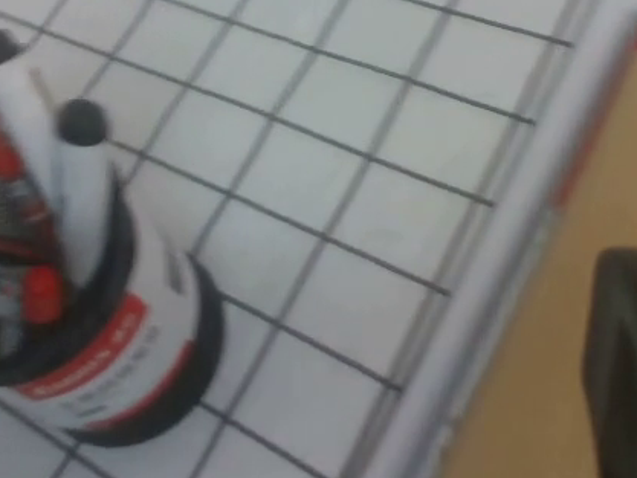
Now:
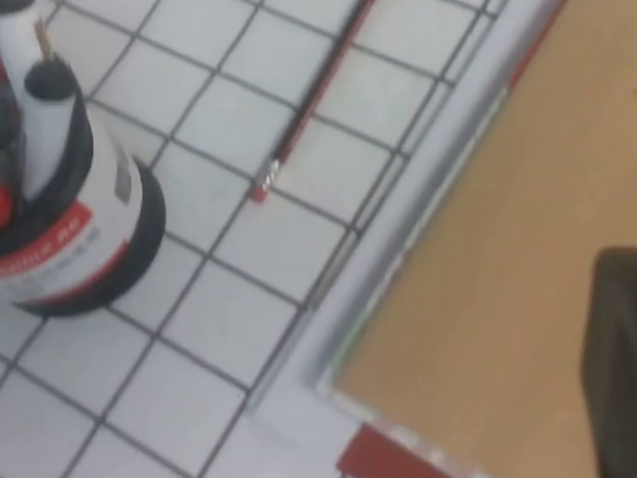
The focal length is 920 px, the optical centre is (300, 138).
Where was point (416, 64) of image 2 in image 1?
[449, 183]
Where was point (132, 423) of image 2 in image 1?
out of view
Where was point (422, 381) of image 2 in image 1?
out of view
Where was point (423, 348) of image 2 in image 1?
out of view
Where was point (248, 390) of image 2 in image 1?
out of view
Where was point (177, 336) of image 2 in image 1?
out of view
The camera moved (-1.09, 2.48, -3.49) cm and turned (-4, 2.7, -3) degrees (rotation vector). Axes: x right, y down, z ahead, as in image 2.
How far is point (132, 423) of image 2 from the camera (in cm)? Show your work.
Same point in image 1: out of view, so can't triangulate
Depth ≈ 35.4 cm
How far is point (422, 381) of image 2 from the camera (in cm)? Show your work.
Same point in image 1: out of view, so can't triangulate
Depth ≈ 32.7 cm
